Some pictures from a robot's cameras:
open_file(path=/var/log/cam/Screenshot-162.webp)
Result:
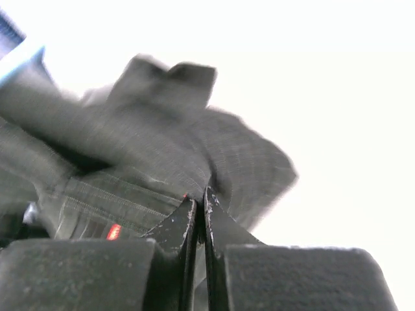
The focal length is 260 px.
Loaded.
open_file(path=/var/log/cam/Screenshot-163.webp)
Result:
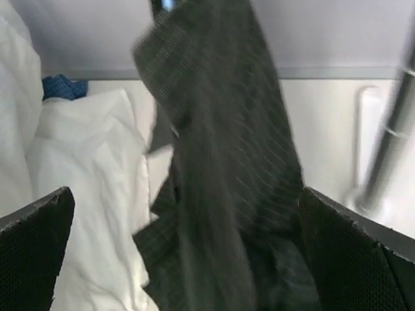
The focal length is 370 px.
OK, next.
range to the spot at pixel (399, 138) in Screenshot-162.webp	0.240 m.
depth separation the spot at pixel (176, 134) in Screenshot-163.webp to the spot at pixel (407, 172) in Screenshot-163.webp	0.306 m.
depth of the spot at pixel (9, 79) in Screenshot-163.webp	0.461 m.
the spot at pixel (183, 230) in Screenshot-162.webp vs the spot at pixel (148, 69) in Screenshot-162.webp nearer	The spot at pixel (183, 230) in Screenshot-162.webp.
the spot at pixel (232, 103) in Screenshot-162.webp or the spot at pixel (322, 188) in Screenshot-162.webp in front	The spot at pixel (322, 188) in Screenshot-162.webp.
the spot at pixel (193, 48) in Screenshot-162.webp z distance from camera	0.452 m.
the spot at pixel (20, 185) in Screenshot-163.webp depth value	0.483 m.
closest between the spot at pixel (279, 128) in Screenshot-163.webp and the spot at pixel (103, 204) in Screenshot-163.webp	The spot at pixel (279, 128) in Screenshot-163.webp.
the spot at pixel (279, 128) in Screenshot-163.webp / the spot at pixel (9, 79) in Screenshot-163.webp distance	0.347 m.
